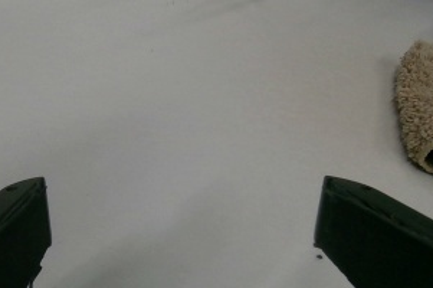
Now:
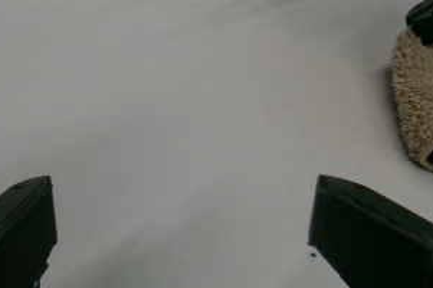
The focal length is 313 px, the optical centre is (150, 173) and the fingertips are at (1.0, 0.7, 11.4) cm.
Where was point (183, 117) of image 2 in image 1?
[174, 115]
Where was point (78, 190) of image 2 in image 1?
[73, 191]
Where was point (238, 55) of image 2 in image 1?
[223, 51]
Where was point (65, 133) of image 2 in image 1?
[58, 132]
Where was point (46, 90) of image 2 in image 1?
[36, 88]
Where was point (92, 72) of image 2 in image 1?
[81, 70]
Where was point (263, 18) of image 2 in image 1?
[242, 14]
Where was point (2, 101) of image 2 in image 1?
out of view
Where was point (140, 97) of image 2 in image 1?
[130, 94]
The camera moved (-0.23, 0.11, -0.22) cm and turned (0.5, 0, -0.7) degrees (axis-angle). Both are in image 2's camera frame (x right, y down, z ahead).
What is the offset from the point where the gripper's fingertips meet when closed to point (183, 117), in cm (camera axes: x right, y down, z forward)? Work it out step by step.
In image 1: (174, 115)
Lens distortion: small
Without the rotation = (174, 115) rotated by (-0.5, 0, 0.7) degrees = (175, 118)
Disparity in x = 175 - 183 = -8 px, too small to triangulate
Depth by eye ≈ 19.7 cm
Right of the camera = (x - centre x) · depth / focal length = (183 - 150) · 19.7 / 313 = 2.1 cm
Down from the camera = (y - centre y) · depth / focal length = (117 - 173) · 19.7 / 313 = -3.5 cm
From the fingertips = (right, down, depth) - fingertips = (2.1, -3.5, 19.7) - (1.0, 0.7, 11.4) = (1.1, -4.2, 8.3) cm
Would closing now pinch that exact spot? no
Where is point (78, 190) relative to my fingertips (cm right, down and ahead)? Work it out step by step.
In image 1: (73, 191)
Lens distortion: small
Without the rotation = (73, 191) rotated by (-0.5, 0, 0.7) degrees = (73, 193)
Disparity in x = 73 - 78 = -5 px, too small to triangulate
Depth by eye ≈ 15.7 cm
Right of the camera = (x - centre x) · depth / focal length = (78 - 150) · 15.7 / 313 = -3.6 cm
Down from the camera = (y - centre y) · depth / focal length = (190 - 173) · 15.7 / 313 = 0.9 cm
From the fingertips = (right, down, depth) - fingertips = (-3.6, 0.9, 15.7) - (1.0, 0.7, 11.4) = (-4.6, 0.2, 4.3) cm
Would closing now pinch that exact spot? no
